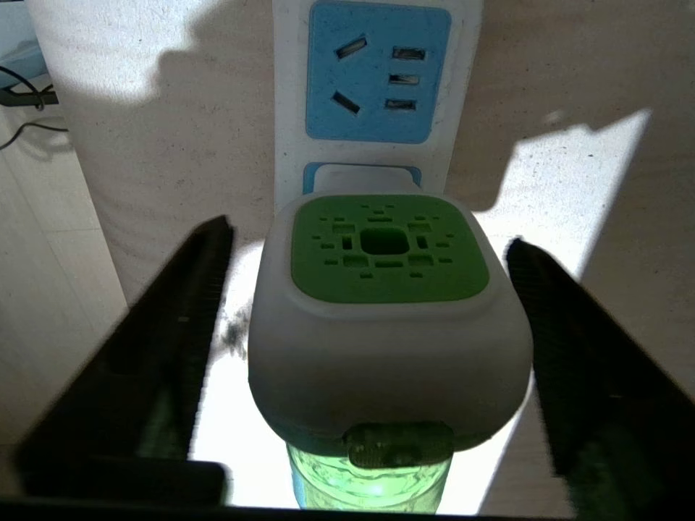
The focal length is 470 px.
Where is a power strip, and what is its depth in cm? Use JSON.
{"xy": [373, 56], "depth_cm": 13.1}
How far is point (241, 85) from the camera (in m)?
0.147
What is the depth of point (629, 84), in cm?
15.2
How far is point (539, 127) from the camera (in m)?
0.160
